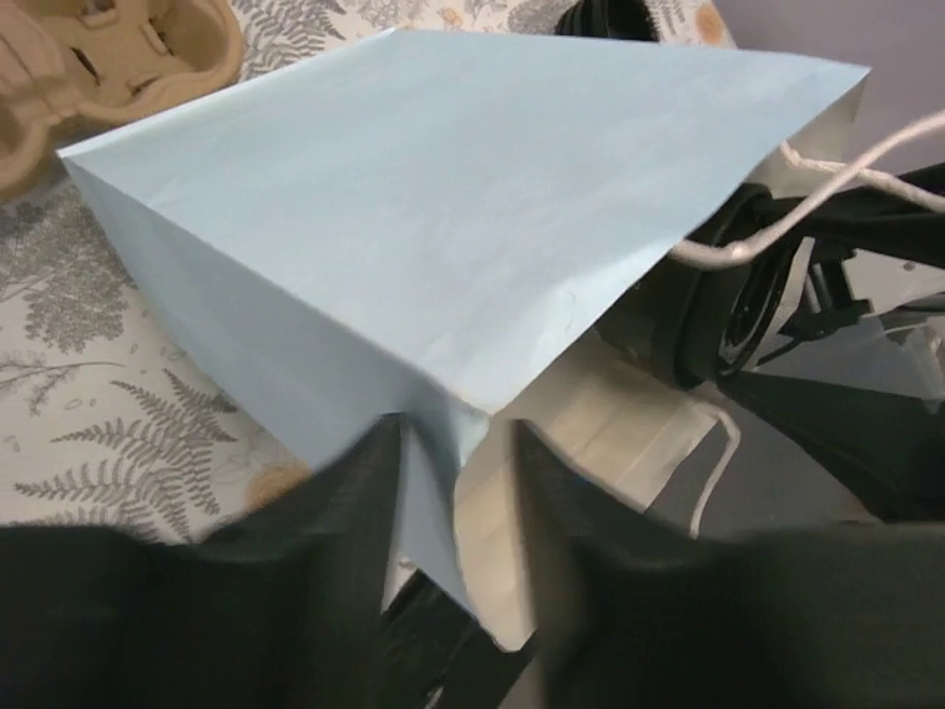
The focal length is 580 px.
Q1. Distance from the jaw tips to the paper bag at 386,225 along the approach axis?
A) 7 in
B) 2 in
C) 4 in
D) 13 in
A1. B)

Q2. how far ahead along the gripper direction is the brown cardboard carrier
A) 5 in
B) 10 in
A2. B)

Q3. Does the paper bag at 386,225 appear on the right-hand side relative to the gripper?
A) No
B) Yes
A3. A)

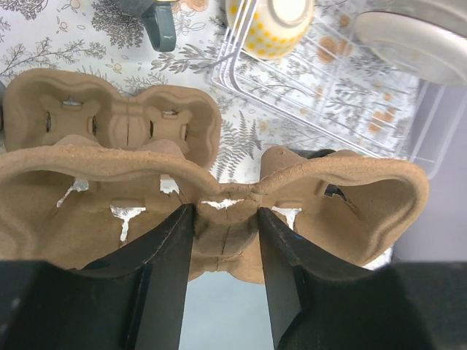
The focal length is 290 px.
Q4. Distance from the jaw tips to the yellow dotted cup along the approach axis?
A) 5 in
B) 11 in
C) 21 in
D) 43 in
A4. B)

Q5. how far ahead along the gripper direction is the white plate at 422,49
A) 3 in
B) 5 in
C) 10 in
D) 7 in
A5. C)

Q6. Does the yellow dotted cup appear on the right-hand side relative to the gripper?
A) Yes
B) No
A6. A)

